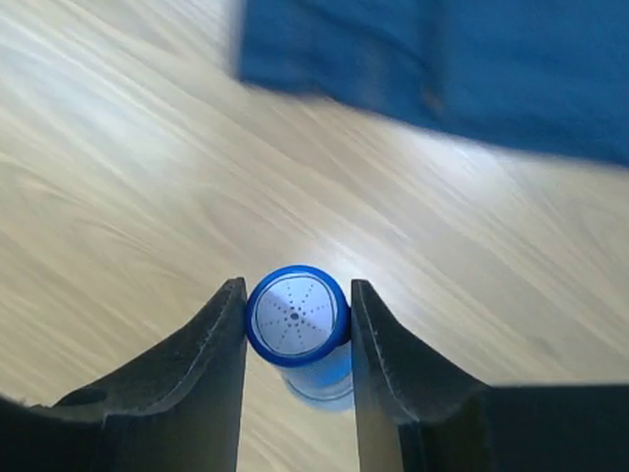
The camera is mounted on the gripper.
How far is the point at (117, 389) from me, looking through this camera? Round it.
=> 8 centimetres.
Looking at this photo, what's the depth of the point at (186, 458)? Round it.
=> 7 centimetres.
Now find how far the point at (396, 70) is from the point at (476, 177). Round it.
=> 8 centimetres.
